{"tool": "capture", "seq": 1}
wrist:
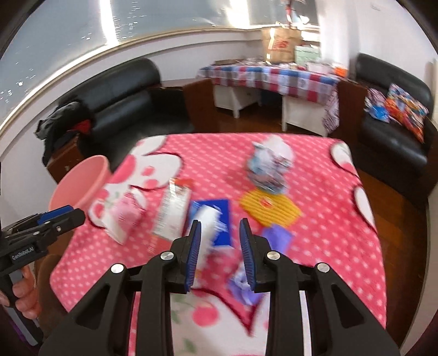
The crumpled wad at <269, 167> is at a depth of 20.1 centimeters.
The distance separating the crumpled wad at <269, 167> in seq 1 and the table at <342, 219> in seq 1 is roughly 13.9 centimeters.
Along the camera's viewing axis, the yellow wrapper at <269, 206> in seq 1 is 22.5 centimeters out.
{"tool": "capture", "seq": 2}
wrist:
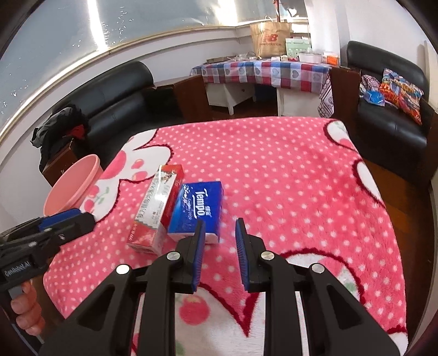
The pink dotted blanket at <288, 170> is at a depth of 23.3 centimeters.
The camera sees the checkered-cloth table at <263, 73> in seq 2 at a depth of 102.3 centimeters.
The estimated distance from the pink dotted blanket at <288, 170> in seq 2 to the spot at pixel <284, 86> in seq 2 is 105.8 centimeters.
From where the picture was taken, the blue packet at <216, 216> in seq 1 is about 18.6 centimeters away.
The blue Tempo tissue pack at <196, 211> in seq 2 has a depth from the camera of 18.0 centimeters.
